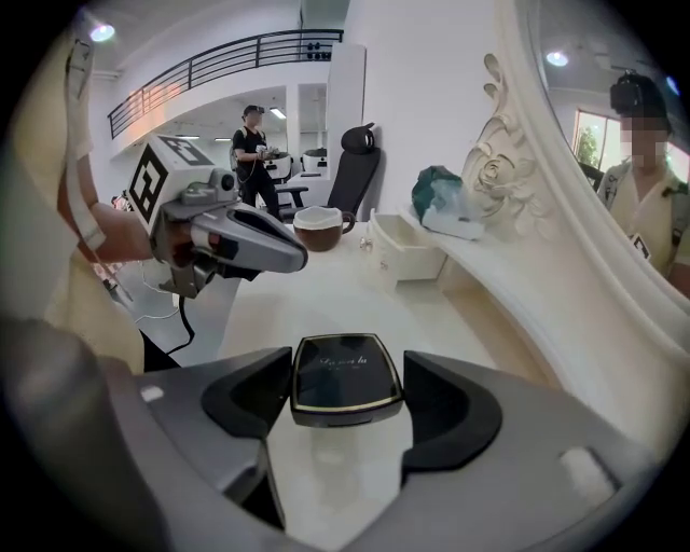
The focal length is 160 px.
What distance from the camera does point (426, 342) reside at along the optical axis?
0.18 m

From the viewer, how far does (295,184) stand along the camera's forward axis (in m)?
1.20

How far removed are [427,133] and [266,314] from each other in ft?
1.93

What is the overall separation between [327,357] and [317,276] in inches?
6.97

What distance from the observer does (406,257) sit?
20.9cm

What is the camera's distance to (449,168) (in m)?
0.31

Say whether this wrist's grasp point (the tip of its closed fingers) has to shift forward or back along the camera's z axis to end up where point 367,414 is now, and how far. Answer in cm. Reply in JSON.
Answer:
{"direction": "back", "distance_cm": 2.8}

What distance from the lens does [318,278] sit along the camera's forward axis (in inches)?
10.33

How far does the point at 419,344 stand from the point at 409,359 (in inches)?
3.94

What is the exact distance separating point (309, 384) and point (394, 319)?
0.466ft

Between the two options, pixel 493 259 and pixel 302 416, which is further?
pixel 493 259

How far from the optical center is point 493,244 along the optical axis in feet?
0.64

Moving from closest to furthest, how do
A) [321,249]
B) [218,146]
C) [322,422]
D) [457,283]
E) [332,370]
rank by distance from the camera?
1. [322,422]
2. [332,370]
3. [457,283]
4. [321,249]
5. [218,146]

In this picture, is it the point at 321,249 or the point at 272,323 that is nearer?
the point at 272,323

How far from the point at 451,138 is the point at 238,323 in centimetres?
54.4

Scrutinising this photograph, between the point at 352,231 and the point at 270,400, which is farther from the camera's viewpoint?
the point at 352,231

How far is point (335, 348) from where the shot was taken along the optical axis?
0.356 ft

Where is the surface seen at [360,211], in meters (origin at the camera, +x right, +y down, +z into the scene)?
(0.090, -0.456, 1.187)

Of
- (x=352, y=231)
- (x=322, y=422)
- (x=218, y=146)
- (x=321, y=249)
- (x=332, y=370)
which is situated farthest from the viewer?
(x=218, y=146)

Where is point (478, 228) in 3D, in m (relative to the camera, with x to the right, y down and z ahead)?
(0.173, -0.059, 0.180)

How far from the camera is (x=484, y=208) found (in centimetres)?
22.1

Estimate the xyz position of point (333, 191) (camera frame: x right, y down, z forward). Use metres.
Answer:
(-0.111, -0.593, 1.121)

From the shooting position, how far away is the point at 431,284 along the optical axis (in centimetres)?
25.4

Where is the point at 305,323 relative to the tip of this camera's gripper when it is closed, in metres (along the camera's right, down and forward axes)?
(-0.047, 0.012, 0.088)

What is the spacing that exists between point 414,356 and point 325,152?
2.81 m

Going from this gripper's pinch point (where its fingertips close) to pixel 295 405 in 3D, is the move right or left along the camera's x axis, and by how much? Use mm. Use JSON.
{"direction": "left", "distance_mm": 23}

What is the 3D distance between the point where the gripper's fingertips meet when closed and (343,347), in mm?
5
